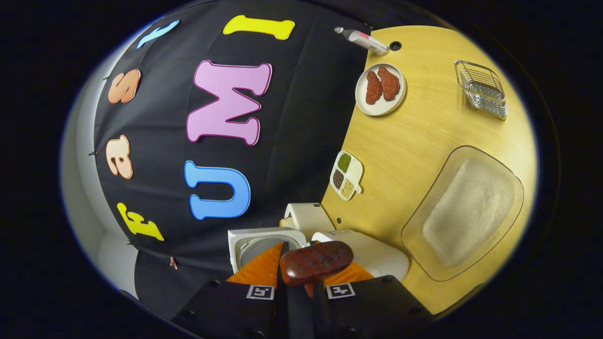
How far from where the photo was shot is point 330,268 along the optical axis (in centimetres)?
7.8

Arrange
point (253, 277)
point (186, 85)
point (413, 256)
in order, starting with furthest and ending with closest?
point (186, 85)
point (413, 256)
point (253, 277)

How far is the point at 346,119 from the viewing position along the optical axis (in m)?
0.66

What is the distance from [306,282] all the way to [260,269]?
34 millimetres

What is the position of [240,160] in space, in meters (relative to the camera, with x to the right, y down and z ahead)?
(-0.247, -0.041, 0.621)

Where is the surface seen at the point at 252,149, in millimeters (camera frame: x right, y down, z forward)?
(-197, -90, 617)

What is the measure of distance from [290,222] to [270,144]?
1.169 feet

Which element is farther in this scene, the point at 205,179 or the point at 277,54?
the point at 205,179

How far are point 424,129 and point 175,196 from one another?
0.93m

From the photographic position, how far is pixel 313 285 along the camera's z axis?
7.0 centimetres

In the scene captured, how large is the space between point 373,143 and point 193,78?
0.71m

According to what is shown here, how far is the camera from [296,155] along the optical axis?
0.68 metres

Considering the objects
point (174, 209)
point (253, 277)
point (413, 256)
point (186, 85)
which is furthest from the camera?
point (174, 209)

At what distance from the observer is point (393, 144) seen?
370mm

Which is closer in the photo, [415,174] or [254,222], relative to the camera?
[415,174]

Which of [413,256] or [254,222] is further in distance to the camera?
[254,222]

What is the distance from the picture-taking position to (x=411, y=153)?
0.31 metres

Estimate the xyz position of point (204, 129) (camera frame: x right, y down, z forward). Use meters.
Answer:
(-0.375, -0.180, 0.525)

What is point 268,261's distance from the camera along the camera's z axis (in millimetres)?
101

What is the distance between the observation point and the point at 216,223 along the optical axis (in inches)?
25.74

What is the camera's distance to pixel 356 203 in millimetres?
497

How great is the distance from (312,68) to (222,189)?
69.3cm

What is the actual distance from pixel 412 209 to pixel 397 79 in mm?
382
